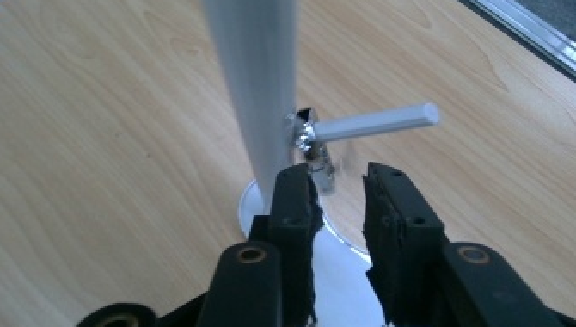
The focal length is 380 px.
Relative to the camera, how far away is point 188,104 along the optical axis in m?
0.30

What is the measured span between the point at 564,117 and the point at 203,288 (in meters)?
0.30

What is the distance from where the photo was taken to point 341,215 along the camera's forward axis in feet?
0.88

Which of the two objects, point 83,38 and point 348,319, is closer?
point 348,319

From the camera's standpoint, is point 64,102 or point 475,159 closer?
point 475,159

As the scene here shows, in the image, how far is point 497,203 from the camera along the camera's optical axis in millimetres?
266

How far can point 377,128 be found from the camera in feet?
0.40

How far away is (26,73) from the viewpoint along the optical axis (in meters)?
0.32

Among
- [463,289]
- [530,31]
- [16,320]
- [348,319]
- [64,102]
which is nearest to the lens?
[463,289]

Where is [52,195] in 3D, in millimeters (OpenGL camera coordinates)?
(-173, -24, -282)

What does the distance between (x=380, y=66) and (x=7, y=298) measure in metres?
0.32

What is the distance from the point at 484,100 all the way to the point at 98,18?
1.100 feet

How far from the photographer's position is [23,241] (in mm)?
271

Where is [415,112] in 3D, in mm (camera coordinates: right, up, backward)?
(40, 16, -115)

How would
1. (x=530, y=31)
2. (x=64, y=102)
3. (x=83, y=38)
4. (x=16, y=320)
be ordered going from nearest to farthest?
(x=16, y=320) → (x=64, y=102) → (x=83, y=38) → (x=530, y=31)

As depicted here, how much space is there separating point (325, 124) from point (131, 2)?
299mm

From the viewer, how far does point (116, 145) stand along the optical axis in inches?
11.58

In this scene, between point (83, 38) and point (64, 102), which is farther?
point (83, 38)

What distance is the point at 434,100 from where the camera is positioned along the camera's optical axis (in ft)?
0.97

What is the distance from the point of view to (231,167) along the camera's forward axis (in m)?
0.28

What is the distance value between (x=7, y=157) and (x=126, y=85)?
0.10 m

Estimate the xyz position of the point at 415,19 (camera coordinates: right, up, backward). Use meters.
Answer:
(0.112, 0.126, -0.325)

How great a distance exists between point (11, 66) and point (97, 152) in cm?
11.5
